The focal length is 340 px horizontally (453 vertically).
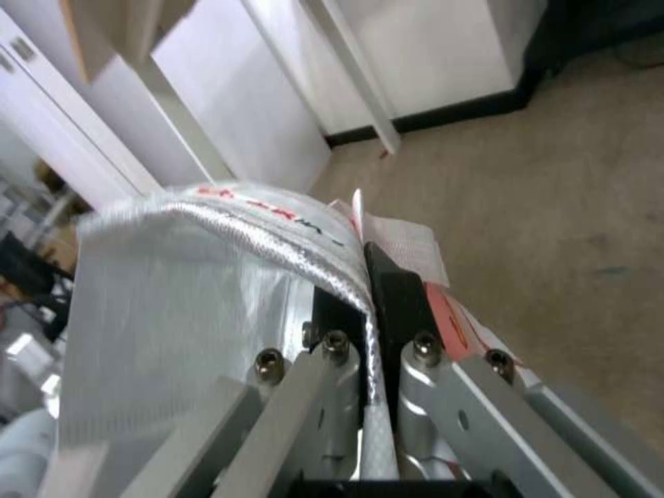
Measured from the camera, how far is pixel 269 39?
1381mm

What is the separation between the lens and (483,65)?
34.53 inches

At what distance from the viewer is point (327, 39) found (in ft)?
3.353

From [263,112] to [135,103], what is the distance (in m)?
0.470

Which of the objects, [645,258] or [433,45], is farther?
[433,45]

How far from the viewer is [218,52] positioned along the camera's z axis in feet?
4.117

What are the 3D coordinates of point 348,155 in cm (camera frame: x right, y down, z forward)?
(6.4, -31.7, 145.6)

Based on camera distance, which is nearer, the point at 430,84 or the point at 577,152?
the point at 577,152

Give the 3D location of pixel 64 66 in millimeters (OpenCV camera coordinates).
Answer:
(-814, -424, 1000)

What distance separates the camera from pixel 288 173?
147.5 centimetres

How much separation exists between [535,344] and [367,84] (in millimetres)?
802

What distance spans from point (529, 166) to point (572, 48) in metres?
0.240

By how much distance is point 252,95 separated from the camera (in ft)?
4.437

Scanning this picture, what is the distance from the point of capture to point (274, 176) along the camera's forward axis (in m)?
1.430

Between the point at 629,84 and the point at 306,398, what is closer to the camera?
the point at 306,398

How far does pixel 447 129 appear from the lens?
3.461 feet

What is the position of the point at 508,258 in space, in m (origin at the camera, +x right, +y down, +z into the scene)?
(0.357, 0.008, 0.679)

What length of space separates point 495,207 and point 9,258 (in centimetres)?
188.4

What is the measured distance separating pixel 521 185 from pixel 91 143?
3.758 ft

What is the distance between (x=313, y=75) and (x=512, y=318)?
3.490 feet

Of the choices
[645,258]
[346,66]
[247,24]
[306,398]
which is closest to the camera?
[306,398]

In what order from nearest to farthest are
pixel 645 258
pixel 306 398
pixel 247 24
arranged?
pixel 306 398 < pixel 645 258 < pixel 247 24

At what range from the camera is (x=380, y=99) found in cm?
119.9
